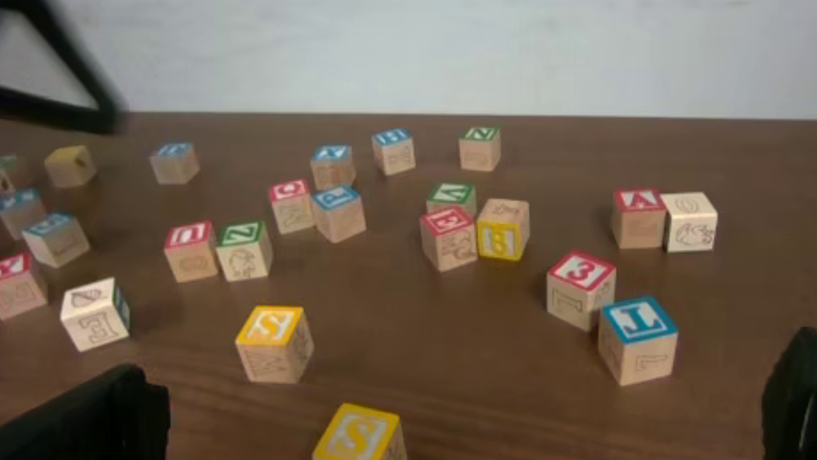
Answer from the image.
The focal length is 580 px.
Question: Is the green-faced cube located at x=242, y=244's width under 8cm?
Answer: yes

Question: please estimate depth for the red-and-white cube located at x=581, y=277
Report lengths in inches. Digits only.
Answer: 13.2

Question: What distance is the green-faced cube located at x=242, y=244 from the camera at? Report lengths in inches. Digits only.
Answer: 16.0

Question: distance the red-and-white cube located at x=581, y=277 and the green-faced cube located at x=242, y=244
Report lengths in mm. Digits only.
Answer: 232

